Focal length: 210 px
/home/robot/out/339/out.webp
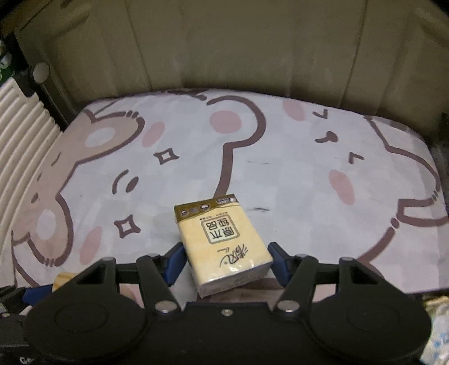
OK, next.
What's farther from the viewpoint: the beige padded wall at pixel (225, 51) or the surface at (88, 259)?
The beige padded wall at pixel (225, 51)

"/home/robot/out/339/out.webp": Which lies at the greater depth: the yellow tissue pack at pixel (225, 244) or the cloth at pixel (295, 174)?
The cloth

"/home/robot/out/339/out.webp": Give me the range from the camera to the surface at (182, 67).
Roughly 30.6 centimetres

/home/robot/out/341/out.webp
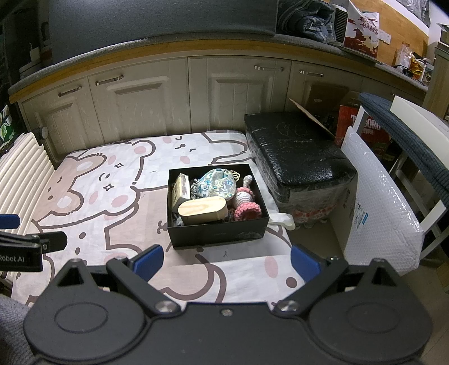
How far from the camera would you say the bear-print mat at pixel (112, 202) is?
Roughly 49.9 centimetres

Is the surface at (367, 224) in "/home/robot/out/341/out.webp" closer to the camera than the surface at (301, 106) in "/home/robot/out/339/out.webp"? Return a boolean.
False

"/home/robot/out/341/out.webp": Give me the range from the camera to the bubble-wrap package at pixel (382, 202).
Roughly 40.6 centimetres

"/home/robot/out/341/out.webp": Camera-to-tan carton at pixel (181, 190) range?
Roughly 44.2 centimetres

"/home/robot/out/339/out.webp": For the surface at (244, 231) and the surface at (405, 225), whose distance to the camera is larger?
The surface at (405, 225)

